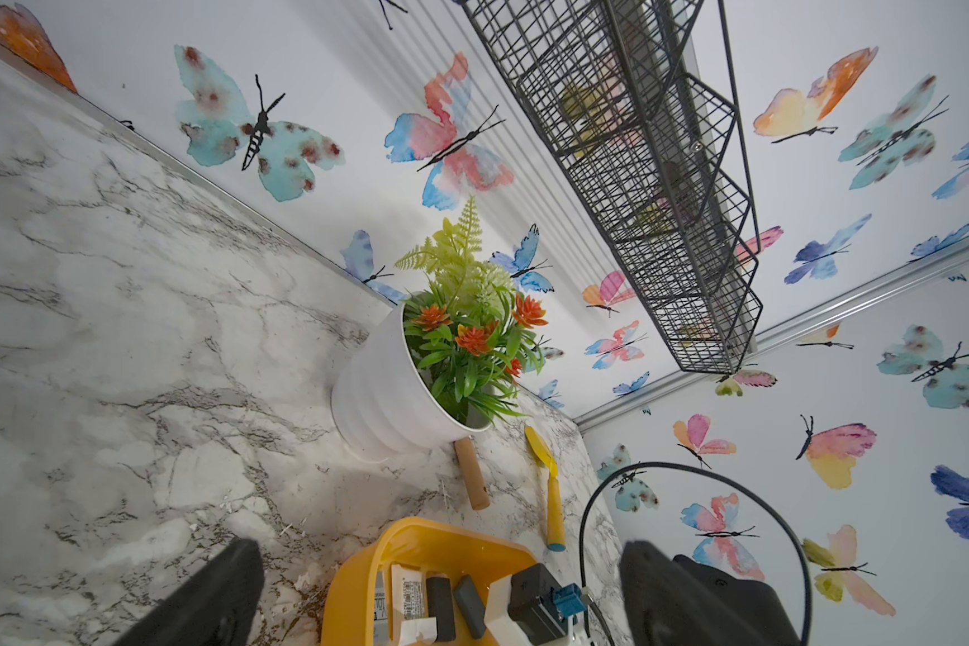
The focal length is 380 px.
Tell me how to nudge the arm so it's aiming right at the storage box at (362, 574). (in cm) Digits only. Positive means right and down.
[-4.6, 13.2]
